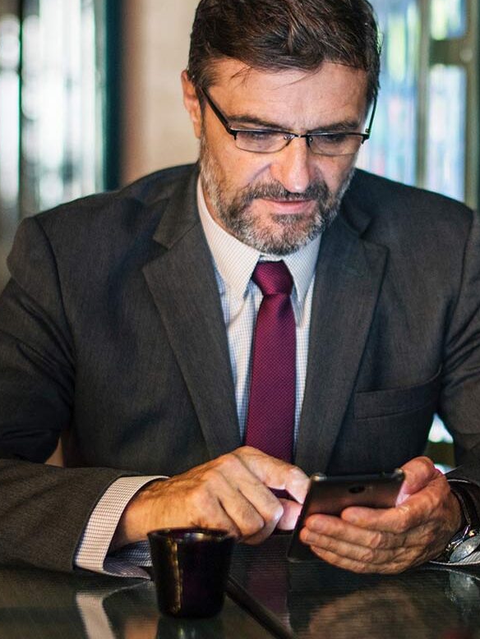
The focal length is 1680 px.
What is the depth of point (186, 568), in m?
1.183
